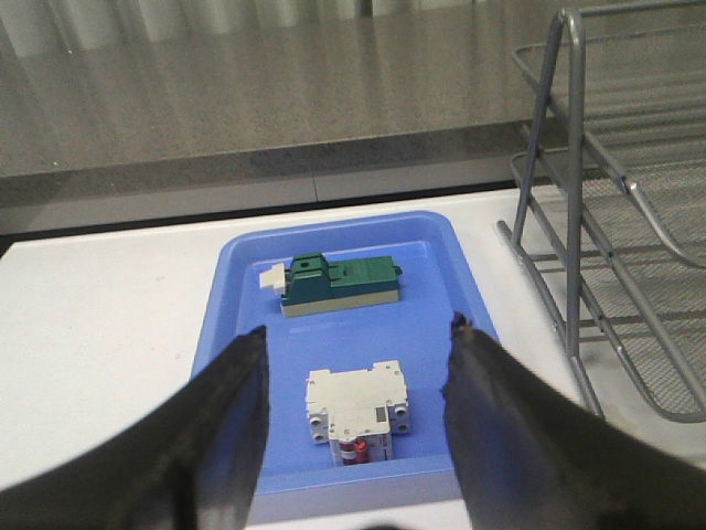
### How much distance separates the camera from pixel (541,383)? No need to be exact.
9 cm

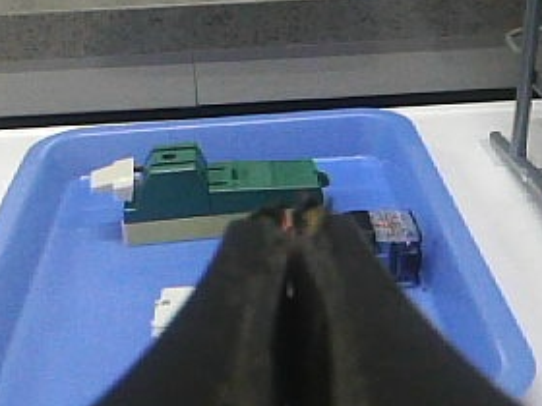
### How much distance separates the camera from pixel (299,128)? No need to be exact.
67 cm

